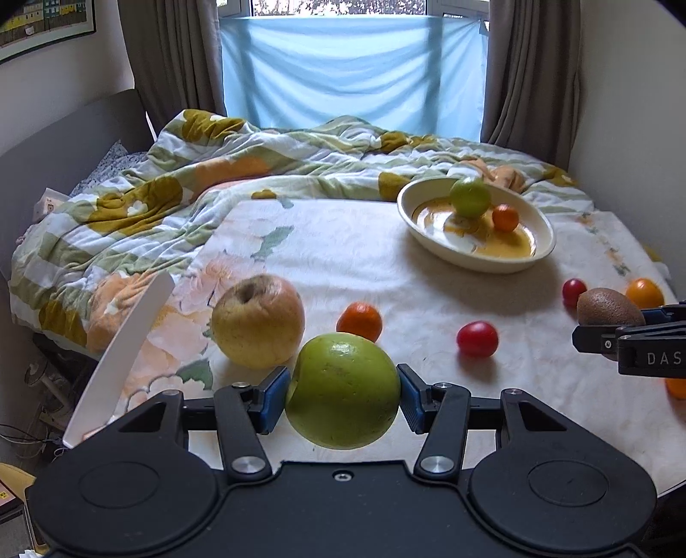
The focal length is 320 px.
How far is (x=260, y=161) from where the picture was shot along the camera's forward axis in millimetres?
866

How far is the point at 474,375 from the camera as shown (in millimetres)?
229

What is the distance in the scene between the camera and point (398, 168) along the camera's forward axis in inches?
37.04

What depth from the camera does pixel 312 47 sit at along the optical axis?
3.777 feet

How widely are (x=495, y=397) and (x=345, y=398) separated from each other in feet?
0.520

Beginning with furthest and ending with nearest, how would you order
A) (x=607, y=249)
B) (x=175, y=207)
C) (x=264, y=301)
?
(x=175, y=207) > (x=607, y=249) > (x=264, y=301)

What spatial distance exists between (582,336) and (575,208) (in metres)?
0.872

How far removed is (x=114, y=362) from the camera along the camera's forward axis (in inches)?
8.24

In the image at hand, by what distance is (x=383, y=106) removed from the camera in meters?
1.334

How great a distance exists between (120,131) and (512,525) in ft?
5.494

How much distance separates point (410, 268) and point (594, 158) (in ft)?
4.087

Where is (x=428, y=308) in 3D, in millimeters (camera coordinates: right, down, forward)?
(77, 8, 280)

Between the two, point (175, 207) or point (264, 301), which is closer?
point (264, 301)

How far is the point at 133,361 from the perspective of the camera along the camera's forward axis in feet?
0.771

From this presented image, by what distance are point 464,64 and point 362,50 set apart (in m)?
0.487

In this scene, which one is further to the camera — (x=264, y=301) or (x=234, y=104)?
(x=234, y=104)

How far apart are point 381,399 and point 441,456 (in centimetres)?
5.1

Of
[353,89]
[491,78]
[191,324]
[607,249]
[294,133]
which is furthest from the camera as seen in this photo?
[353,89]

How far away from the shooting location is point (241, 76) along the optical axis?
1.257 meters

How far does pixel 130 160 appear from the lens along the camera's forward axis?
1.008 m

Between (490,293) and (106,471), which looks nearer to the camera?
(106,471)

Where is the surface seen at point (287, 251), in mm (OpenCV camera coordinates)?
(-60, -53, 345)

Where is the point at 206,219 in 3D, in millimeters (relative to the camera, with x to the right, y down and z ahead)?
(-340, -201, 732)
